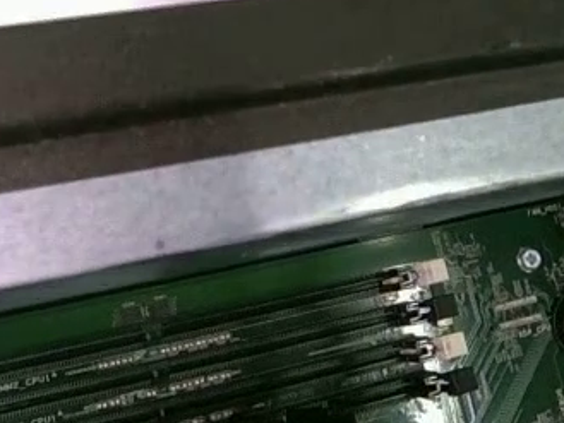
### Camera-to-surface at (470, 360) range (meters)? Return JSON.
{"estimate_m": 0.207}

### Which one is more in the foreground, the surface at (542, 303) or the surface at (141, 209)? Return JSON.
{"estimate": "surface at (141, 209)"}

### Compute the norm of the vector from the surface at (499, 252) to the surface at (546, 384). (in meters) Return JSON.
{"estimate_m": 0.042}

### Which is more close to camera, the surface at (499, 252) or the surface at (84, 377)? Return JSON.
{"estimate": "surface at (84, 377)"}

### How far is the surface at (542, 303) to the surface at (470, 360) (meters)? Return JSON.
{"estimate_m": 0.030}

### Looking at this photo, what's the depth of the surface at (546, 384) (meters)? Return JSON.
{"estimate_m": 0.210}

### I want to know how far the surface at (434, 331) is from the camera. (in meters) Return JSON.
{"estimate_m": 0.194}

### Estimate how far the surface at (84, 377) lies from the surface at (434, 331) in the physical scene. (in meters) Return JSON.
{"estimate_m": 0.097}

